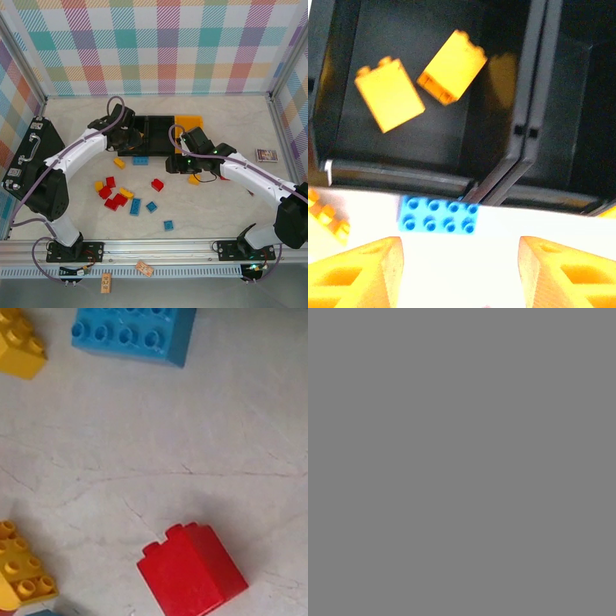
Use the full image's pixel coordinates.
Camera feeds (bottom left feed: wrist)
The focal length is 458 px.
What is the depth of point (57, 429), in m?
0.285
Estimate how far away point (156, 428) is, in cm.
25.2
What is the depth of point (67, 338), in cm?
27.9
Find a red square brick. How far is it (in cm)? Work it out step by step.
Position in the image: (193, 574)
Endpoints: (165, 533), (212, 610)
Apparent size = √((212 − 165)² + (610 − 533)²) = 90 px
Actual size ≈ 4.3 cm
Distance from the camera = focal length × actual size ÷ apparent size = 458 × 4.3 ÷ 90 = 21.9 cm
